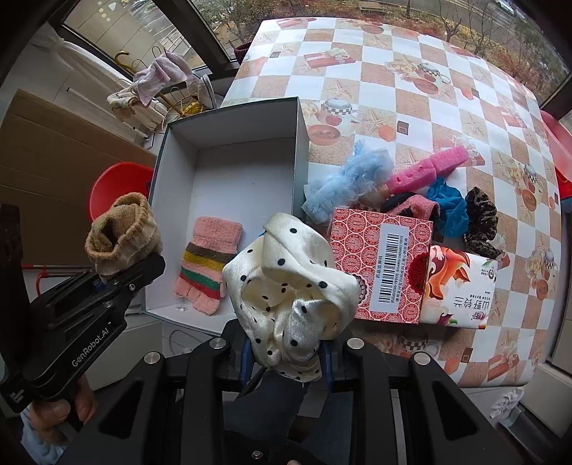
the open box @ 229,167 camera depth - 33.8 centimeters
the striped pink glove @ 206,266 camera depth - 31.2 centimeters
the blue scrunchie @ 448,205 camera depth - 20.8 centimeters
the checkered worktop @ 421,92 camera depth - 27.6 centimeters
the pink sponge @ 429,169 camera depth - 22.0 centimeters
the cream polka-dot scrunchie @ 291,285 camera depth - 8.4 centimeters
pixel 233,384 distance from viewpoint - 6.5 centimeters
